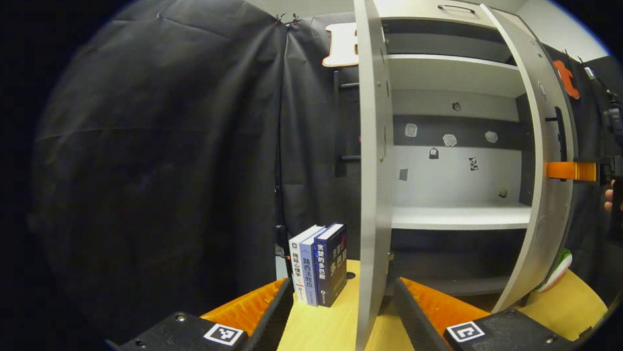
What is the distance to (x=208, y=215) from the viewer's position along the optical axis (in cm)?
58.5

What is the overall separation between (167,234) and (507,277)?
93.1cm

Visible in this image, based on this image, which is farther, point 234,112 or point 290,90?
point 290,90

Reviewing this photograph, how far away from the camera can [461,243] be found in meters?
0.53

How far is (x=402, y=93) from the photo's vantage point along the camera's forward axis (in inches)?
24.88

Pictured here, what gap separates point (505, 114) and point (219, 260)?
45.66 inches

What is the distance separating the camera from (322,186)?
817mm

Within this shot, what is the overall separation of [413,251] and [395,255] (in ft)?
0.23

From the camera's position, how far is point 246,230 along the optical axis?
0.72m

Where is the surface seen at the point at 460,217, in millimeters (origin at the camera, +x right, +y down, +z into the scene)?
(347, 109, 397)

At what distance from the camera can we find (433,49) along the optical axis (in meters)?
0.52

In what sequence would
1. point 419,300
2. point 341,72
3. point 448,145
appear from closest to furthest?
point 419,300 < point 448,145 < point 341,72

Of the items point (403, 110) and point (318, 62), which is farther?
point (318, 62)

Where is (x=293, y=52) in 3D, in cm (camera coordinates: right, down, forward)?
(-10.3, -61.6, 78.7)

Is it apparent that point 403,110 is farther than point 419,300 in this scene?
Yes

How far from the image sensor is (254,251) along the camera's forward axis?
0.73 meters

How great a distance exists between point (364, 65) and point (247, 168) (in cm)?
60.1

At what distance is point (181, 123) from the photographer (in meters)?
0.49

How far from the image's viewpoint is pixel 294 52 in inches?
31.04

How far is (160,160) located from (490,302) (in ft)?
3.41

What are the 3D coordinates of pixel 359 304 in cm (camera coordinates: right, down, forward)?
(5.0, 16.5, 19.3)

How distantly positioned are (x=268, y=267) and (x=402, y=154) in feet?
2.26

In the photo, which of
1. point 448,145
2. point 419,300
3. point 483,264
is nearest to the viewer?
point 419,300
